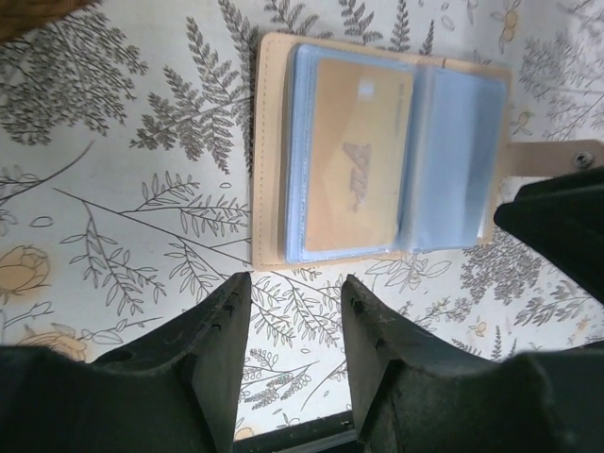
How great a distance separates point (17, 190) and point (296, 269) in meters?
0.121

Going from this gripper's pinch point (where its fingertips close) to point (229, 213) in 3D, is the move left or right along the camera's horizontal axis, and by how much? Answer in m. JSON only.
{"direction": "left", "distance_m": 0.029}

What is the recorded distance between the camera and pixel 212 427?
84 mm

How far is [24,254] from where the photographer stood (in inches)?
5.86

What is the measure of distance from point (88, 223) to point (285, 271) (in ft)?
0.295

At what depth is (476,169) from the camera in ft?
0.766

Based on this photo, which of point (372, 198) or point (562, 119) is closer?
point (372, 198)

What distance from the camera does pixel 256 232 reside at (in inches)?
7.32

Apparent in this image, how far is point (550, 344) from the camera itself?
0.324m

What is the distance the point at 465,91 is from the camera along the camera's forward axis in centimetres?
21.9

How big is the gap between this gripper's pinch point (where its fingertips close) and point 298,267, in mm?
54

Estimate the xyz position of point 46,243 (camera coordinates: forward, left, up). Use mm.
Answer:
(151, 96, -7)

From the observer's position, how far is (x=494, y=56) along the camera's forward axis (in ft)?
0.756

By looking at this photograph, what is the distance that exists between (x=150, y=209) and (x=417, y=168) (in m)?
0.133

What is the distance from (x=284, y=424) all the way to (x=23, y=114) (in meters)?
0.190

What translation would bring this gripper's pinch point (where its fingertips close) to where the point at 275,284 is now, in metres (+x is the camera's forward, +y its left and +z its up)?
(0.050, 0.010, -0.008)

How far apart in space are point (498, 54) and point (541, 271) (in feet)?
0.522

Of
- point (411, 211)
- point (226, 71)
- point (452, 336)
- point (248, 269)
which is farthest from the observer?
point (452, 336)

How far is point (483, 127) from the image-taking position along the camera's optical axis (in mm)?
230

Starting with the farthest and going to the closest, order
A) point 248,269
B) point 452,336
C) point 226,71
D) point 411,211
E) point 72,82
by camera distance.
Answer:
point 452,336
point 411,211
point 248,269
point 226,71
point 72,82

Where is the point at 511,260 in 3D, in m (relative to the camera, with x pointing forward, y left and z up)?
(0.277, -0.143, -0.023)

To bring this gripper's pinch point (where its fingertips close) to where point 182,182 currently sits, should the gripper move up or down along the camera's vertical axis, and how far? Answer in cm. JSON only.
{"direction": "up", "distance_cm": 3.9}

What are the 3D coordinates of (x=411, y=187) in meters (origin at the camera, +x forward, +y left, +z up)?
(0.212, -0.057, 0.020)

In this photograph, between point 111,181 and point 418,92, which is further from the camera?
point 418,92

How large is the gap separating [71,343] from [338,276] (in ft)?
0.414

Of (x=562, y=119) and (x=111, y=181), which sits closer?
(x=111, y=181)

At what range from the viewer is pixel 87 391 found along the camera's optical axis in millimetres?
42
